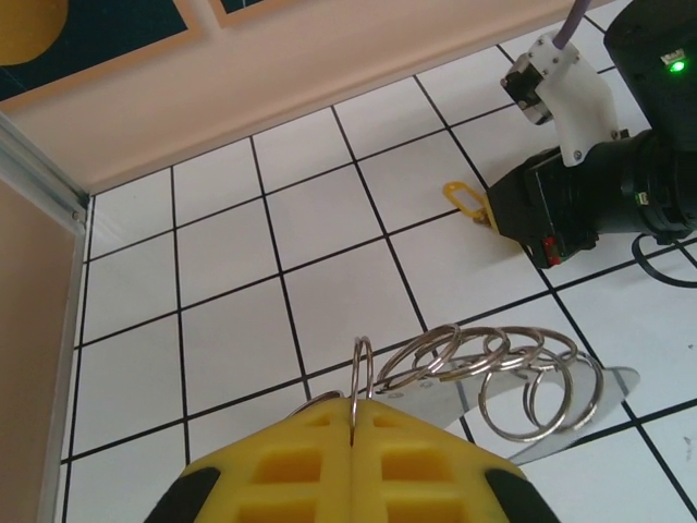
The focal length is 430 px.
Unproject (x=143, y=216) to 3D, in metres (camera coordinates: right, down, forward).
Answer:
(-0.222, -0.052, 0.469)

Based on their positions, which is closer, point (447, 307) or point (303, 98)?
point (447, 307)

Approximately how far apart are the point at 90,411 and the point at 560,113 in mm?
417

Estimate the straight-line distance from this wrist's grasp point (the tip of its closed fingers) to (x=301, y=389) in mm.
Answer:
245

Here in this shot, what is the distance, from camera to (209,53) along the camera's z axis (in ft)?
1.501

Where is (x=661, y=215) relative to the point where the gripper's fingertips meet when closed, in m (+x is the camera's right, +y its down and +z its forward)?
(0.167, -0.060, 0.134)

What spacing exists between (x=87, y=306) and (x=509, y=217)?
0.396 metres

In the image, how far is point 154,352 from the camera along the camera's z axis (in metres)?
0.375

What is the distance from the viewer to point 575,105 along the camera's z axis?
257 mm

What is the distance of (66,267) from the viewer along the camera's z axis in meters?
0.468

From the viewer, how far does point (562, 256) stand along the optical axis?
270 mm

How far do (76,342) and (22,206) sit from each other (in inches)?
7.53

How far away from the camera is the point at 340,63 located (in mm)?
503

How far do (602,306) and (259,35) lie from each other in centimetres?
41.7

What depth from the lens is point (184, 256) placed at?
16.74 inches

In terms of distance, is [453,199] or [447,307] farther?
[453,199]

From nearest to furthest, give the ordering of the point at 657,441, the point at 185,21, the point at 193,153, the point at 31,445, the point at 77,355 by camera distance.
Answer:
the point at 657,441, the point at 31,445, the point at 77,355, the point at 185,21, the point at 193,153

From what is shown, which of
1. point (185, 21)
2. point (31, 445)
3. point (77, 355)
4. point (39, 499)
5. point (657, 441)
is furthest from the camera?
point (185, 21)

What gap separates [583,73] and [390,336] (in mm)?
218

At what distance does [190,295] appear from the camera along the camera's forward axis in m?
0.398

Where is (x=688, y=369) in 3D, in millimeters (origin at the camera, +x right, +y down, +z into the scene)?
(222, 69, 276)

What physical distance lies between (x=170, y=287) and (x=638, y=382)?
1.265ft

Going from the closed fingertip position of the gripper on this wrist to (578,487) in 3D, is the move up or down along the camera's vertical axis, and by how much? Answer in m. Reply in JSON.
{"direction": "down", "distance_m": 0.101}

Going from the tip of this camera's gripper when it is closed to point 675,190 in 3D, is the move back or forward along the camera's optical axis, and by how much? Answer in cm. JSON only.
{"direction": "forward", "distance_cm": 12.4}

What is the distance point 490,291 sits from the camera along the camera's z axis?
335 millimetres

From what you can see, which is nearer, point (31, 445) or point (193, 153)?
point (31, 445)

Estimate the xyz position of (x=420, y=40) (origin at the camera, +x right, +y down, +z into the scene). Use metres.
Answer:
(0.088, -0.263, 0.506)
